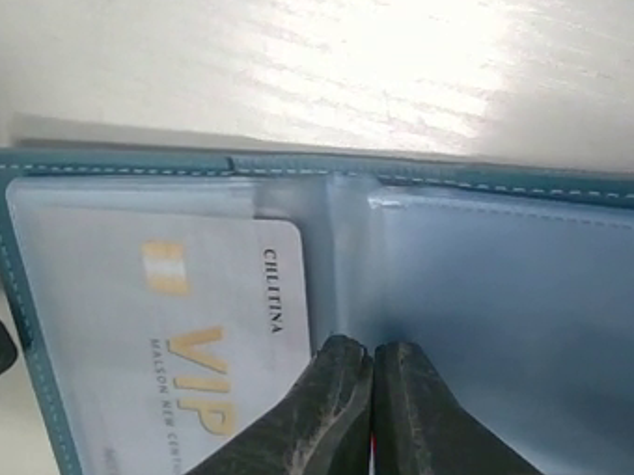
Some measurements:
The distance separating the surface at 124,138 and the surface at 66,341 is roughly 46 mm.
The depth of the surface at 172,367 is 168 mm.
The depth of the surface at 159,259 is 158 mm.
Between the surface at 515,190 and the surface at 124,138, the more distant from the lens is the surface at 124,138.
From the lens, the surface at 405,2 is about 131 mm away.
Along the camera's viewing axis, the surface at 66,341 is 176 mm out.
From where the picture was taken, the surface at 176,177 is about 156 mm away.
